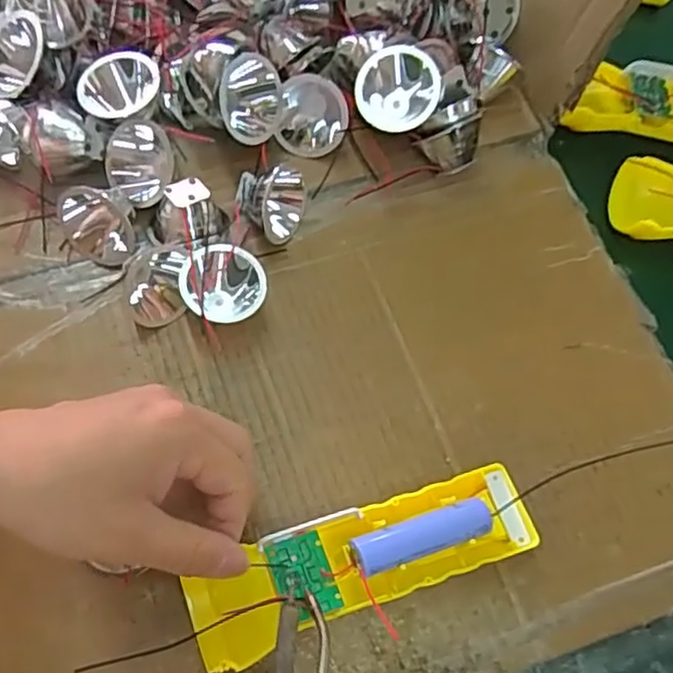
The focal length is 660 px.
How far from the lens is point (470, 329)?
1.195ft

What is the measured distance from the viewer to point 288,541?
0.918 feet

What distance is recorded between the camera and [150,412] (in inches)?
9.42

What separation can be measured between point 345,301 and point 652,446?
6.67 inches

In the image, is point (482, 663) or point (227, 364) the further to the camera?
point (227, 364)

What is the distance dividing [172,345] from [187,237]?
0.185 ft

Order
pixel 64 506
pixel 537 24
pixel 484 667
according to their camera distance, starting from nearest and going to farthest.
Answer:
pixel 64 506, pixel 484 667, pixel 537 24

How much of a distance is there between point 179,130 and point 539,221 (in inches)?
8.23

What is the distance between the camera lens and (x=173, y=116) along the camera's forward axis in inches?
14.68

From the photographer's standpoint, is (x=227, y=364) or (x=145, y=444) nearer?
(x=145, y=444)

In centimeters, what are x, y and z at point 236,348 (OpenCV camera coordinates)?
(-5.4, 0.7, 34.5)

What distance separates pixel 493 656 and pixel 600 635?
5.0 centimetres

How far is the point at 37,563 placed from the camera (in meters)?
0.280

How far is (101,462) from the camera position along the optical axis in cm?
22.4

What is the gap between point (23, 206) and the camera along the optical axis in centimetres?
34.4

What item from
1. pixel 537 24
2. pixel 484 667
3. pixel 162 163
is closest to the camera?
pixel 484 667

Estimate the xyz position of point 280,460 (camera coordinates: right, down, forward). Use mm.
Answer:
(-29, 62, 321)

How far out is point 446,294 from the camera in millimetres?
371

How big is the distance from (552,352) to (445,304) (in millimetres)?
61

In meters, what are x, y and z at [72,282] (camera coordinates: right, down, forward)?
(-0.141, -0.028, 0.339)

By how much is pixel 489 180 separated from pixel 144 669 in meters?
0.319

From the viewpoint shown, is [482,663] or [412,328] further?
[412,328]

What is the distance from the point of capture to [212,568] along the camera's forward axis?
252 millimetres
